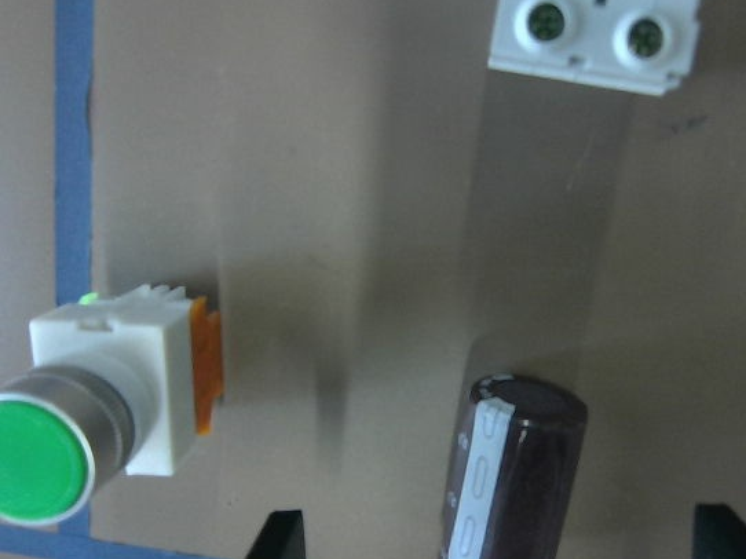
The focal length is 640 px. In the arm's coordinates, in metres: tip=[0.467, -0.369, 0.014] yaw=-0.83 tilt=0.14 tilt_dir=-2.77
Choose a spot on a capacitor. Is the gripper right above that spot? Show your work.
Capacitor: at (518, 437)
Spot straight below the gripper: (493, 522)
Offset right in the image ≈ 0.006 m
Offset up in the image ≈ 0.026 m
Image right, in the arm's axes = (cos(yaw), sin(yaw)) = (cos(-0.83), sin(-0.83)) = (0.675, -0.738)
Image up, in the arm's axes = (-sin(yaw), cos(yaw)) = (0.738, 0.675)
Move = offset right × image right + offset up × image up = 0.006 × (0.675, -0.738) + 0.026 × (0.738, 0.675) = (0.023, 0.013) m
New position = tip + move = (0.467, -0.369) + (0.023, 0.013) = (0.490, -0.356) m
Distance to move = √(0.023² + 0.013²) = 0.026 m
Lined up (within 0.02 m)? 0.026 ≥ 0.02, so no
